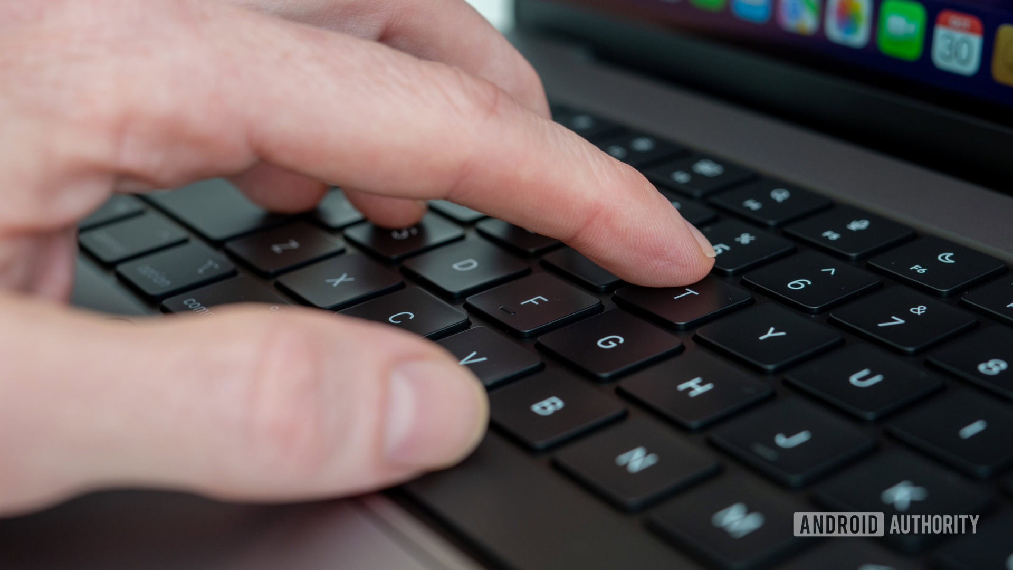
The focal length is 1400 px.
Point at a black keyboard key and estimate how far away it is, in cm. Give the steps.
Position in the image: (902, 494)
Edge pixels: (820, 486), (990, 500)
Apparent span = √((990 - 820)² + (500 - 486)²) = 171 px
Physical span ≈ 2.1 cm
Depth = focal length · physical span / apparent span = 1400 · 2.1 / 171 = 17.2 cm
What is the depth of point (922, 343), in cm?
20.0
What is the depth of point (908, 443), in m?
0.181
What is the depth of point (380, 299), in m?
0.226
